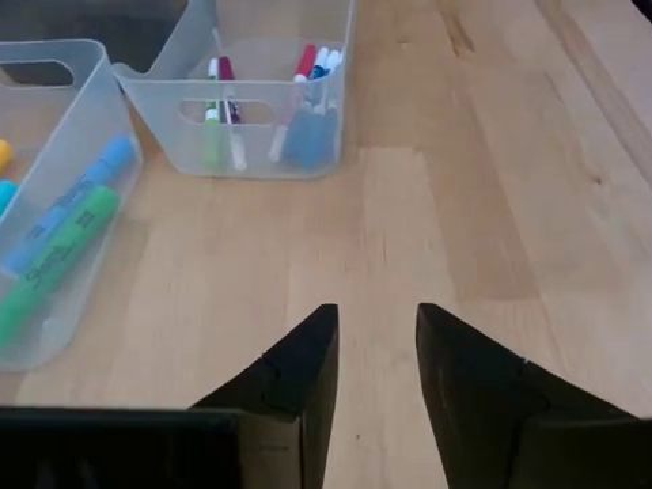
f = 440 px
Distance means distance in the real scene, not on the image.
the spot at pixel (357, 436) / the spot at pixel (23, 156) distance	13 inches.
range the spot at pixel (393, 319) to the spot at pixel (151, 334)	5 inches.
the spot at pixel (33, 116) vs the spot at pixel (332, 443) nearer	The spot at pixel (332, 443).
